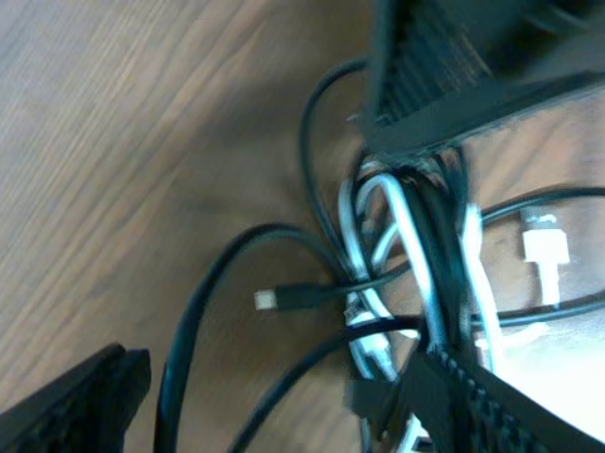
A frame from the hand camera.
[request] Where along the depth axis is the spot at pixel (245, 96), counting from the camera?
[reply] 249 mm
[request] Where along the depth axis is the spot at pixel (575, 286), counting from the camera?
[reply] 188 mm
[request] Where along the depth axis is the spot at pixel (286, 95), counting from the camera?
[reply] 242 mm
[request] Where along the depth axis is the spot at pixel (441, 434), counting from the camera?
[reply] 89 mm
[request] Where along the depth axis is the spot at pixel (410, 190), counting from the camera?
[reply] 132 mm
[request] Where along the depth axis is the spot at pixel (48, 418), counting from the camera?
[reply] 62 mm
